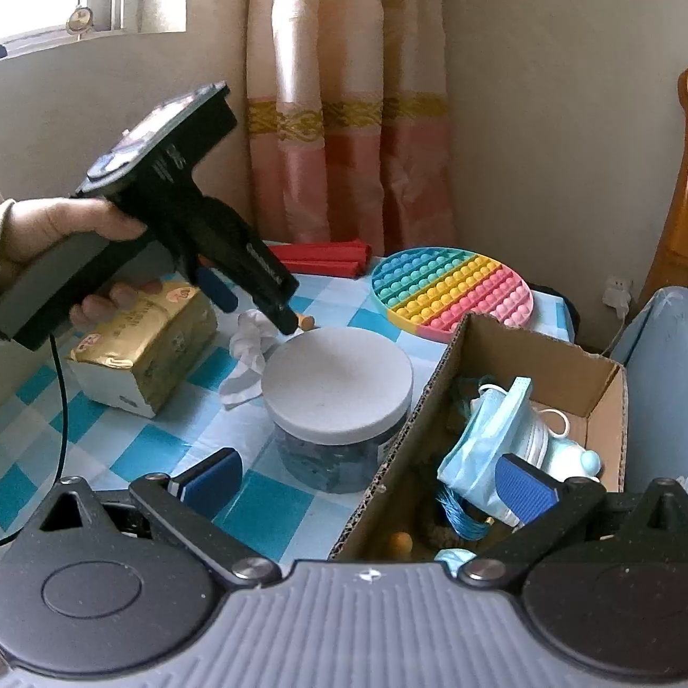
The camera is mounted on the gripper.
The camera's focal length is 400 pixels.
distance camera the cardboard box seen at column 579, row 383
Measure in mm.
It's roughly 283 millimetres from the lens.
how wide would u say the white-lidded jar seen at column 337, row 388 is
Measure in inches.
Roughly 3.3 inches.
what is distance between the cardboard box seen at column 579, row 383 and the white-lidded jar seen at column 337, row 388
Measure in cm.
The distance is about 19.0 centimetres.
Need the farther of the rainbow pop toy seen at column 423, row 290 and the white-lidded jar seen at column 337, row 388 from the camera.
I'd go with the rainbow pop toy.
